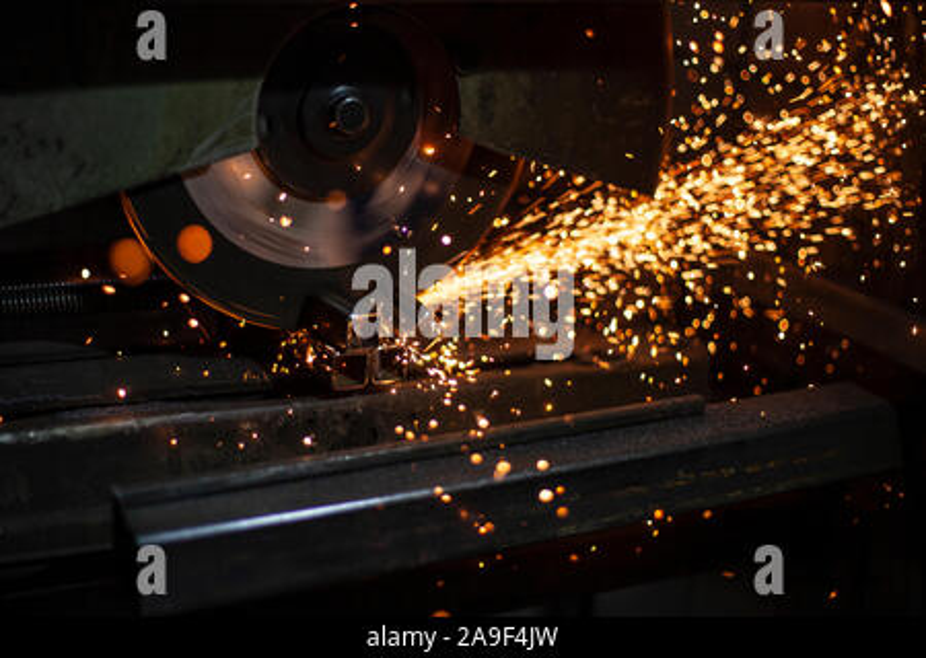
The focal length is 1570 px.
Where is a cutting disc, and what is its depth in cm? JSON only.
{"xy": [330, 177], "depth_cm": 132.0}
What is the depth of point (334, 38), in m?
1.270
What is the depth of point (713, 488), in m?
1.264
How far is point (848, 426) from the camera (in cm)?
132.7
